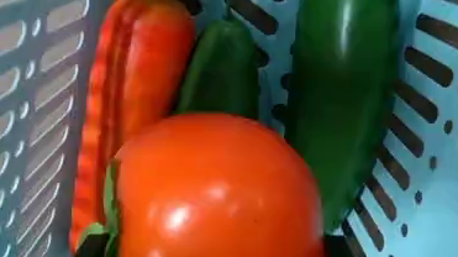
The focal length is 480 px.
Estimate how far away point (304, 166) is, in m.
0.141
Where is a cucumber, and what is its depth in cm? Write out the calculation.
Location: (345, 67)
Opposite edges: (292, 68), (394, 80)
Apparent size = sqrt((394 - 292)**2 + (80 - 68)**2) = 103 px
Real size ~ 4.8 cm
Distance = focal length * real size / apparent size = 480 * 4.8 / 103 = 22.4 cm
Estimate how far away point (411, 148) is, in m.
0.215
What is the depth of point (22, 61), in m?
0.169
